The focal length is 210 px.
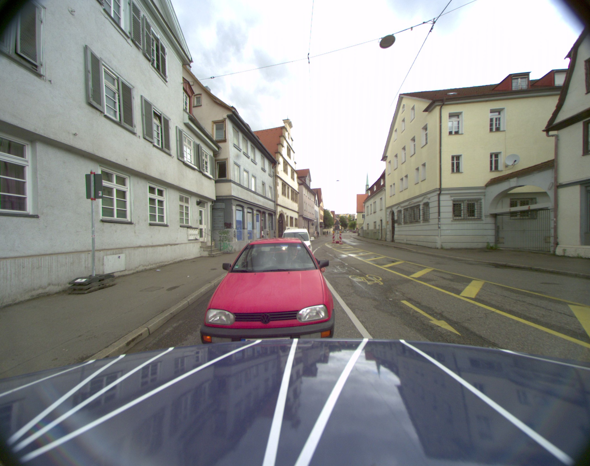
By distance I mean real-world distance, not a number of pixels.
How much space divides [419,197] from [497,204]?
5113 millimetres

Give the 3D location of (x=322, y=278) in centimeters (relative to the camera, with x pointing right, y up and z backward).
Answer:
(49, -82, -388)

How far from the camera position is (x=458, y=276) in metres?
7.23

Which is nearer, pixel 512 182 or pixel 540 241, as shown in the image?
pixel 512 182

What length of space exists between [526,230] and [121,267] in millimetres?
23586

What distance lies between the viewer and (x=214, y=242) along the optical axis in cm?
1436

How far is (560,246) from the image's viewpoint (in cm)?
1039

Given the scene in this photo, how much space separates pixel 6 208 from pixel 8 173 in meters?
0.76

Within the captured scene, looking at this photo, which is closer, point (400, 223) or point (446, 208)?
point (446, 208)

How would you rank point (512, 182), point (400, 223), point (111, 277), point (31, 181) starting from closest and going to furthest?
point (31, 181)
point (111, 277)
point (512, 182)
point (400, 223)

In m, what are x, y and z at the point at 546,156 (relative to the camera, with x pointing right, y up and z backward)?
(17.35, 5.46, -14.34)

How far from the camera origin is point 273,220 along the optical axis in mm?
23454

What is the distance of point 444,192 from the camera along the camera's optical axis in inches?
606

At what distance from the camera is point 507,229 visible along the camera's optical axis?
590 inches

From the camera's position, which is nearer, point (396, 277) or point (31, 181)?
point (31, 181)

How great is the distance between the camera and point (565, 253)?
33.2ft

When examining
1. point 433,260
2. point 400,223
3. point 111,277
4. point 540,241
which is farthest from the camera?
point 400,223

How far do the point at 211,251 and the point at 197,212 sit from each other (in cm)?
249

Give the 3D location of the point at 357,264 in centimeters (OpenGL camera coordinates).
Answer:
(299, -144, -1010)

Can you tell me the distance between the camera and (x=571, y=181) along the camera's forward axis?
9966mm

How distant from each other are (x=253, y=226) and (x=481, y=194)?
1755 centimetres

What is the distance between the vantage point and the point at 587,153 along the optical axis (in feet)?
30.8

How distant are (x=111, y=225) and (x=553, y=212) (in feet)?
64.8
